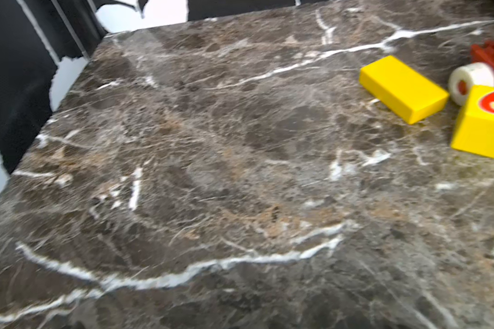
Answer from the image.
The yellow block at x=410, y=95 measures 1.4 inches across.
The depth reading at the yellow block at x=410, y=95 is 8.6 inches.
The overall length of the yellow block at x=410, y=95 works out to 2.4 inches.
